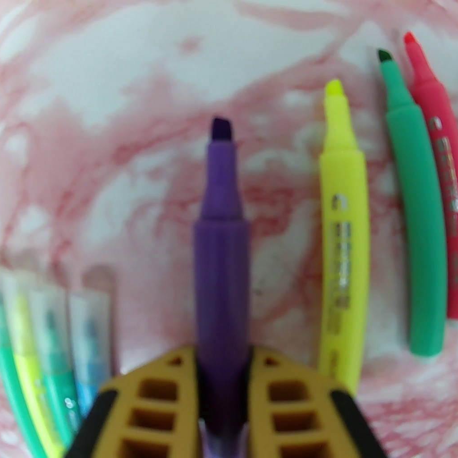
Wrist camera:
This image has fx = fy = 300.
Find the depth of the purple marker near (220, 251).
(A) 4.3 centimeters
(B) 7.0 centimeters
(B)
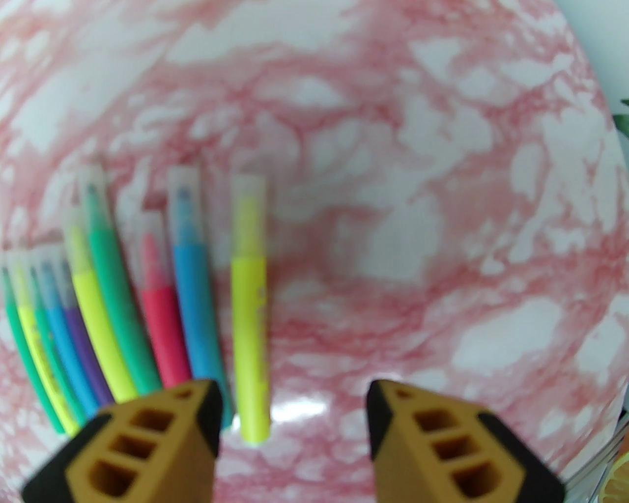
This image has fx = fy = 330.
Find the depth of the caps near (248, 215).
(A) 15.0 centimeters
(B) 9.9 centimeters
(A)
